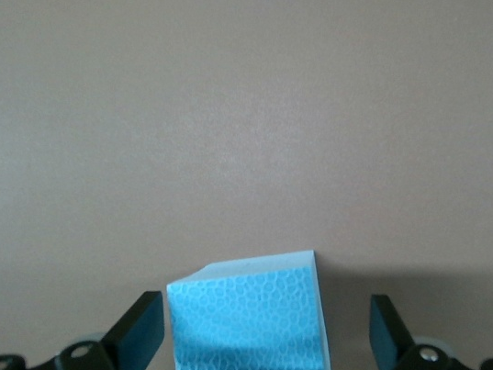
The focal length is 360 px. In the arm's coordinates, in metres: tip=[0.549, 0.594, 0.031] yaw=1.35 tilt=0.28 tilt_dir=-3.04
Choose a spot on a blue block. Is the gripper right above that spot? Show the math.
Blue block: at (247, 318)
Spot straight below the gripper: (269, 301)
Error right in the image ≈ -0.004 m
Error up in the image ≈ 0.000 m
Image right, in the arm's axes = (cos(yaw), sin(yaw)) = (cos(1.35), sin(1.35)) = (0.219, 0.976)
Image up, in the arm's axes = (-sin(yaw), cos(yaw)) = (-0.976, 0.219)
Move = error right * image right + error up * image up = -0.004 * (0.219, 0.976) + 0.000 * (-0.976, 0.219) = (-0.001, -0.004) m
New position = tip + move = (0.549, 0.594) + (-0.001, -0.004) = (0.548, 0.590) m
Distance to move = sqrt((-0.001)^2 + (-0.004)^2) = 0.004 m
Lined up (within 0.02 m)? 0.004 < 0.02, so yes
